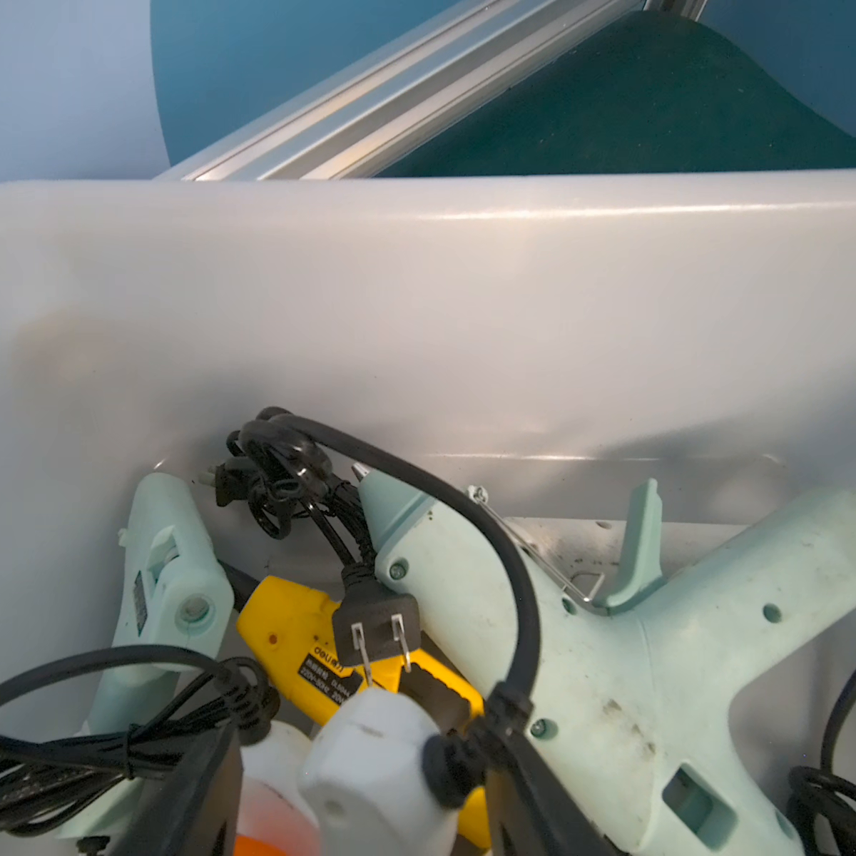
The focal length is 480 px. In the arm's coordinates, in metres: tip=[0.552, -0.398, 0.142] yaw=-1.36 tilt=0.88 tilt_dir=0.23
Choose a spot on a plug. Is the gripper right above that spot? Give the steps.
Plug: at (374, 619)
Spot straight below the gripper: (368, 734)
Offset right in the picture ≈ 0.001 m
Offset up in the picture ≈ 0.025 m
Picture right, in the arm's axes = (cos(yaw), sin(yaw)) = (cos(-1.36), sin(-1.36)) = (0.209, -0.978)
Picture up, in the arm's axes = (-sin(yaw), cos(yaw)) = (0.978, 0.209)
Move = offset right × picture right + offset up × picture up = 0.001 × (0.209, -0.978) + 0.025 × (0.978, 0.209) = (0.025, 0.004) m
Target = tip + move = (0.552, -0.398) + (0.025, 0.004) = (0.577, -0.394) m
Distance to move = √(0.025² + 0.004²) = 0.025 m
Lined up (within 0.02 m)? 0.025 ≥ 0.02, so no
